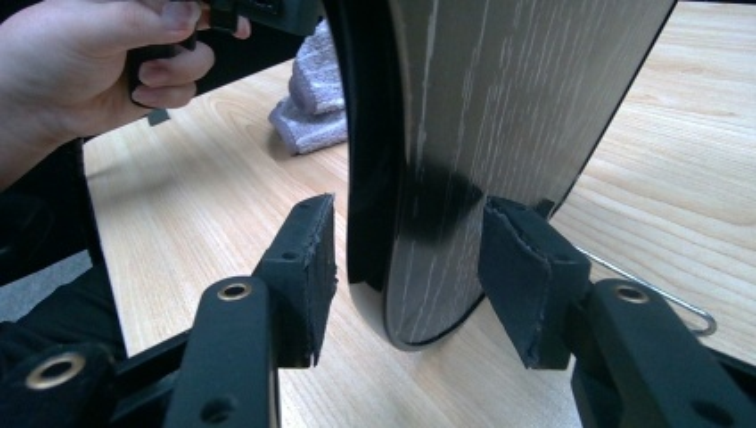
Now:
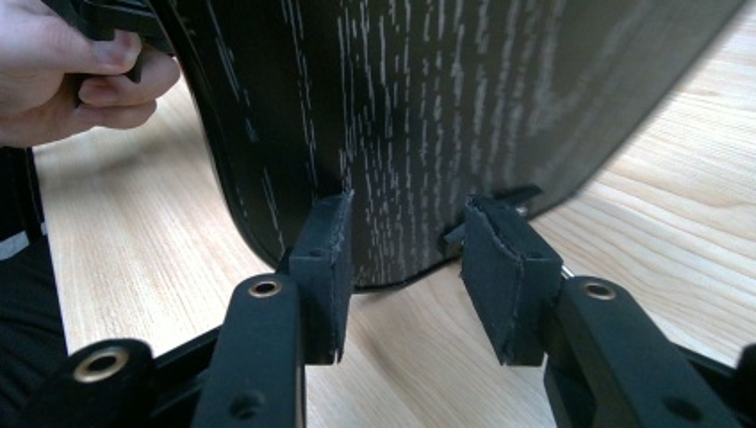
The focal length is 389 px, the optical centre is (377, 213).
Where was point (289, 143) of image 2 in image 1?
moved
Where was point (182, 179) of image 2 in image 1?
[224, 205]
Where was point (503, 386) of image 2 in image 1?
[537, 397]
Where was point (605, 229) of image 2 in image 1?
[629, 247]
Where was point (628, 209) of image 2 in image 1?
[651, 228]
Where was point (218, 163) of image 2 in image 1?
moved
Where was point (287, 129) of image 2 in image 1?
moved
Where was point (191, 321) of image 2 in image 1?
hidden
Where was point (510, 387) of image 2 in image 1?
[544, 399]
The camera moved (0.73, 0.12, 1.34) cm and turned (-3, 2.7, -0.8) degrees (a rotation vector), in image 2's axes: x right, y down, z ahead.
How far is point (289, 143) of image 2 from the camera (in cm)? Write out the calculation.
Match in image 1: it moved, so can't triangulate
Depth by eye: about 10.4 cm
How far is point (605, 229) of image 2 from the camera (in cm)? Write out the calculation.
Match in image 1: (629, 247)
Lens distortion: small
With the camera's turn undone = (629, 247) rotated by (3, -2.7, 0.8) degrees = (603, 229)
Parallax in x = 603 - 605 = -2 px, too small to triangulate
Depth by eye: about 17.3 cm
